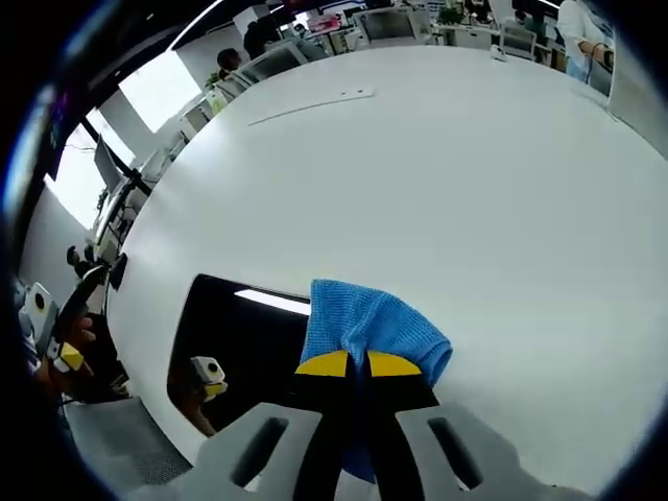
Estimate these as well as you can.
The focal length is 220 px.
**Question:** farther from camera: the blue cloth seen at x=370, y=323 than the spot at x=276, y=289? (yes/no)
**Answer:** No.

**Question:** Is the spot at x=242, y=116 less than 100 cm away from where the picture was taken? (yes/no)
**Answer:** Yes.

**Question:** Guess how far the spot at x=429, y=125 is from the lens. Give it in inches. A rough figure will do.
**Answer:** 9 in.

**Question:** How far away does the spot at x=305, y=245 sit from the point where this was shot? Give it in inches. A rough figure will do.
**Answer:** 7 in.

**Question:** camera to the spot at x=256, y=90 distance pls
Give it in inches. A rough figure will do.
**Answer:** 27 in.

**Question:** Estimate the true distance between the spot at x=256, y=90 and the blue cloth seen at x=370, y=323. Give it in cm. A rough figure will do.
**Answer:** 101 cm.

